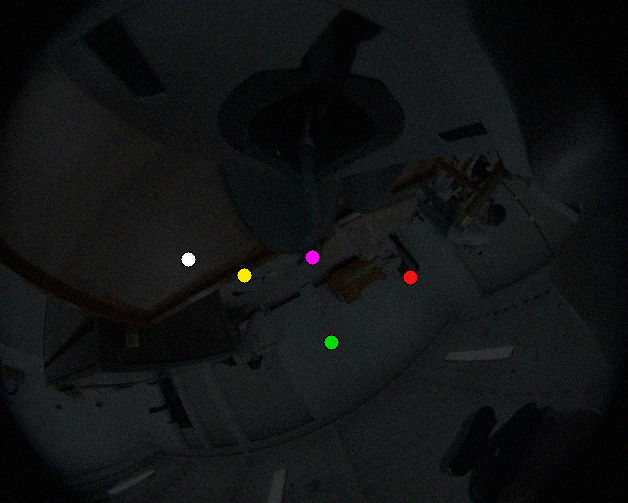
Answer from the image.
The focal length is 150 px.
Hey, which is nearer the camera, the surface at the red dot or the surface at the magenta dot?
The surface at the magenta dot is in front.
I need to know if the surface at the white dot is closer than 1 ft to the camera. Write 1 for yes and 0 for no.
1
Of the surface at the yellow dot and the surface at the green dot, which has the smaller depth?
The surface at the yellow dot is in front.
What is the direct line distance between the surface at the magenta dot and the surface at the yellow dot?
My estimate is 2.4 ft.
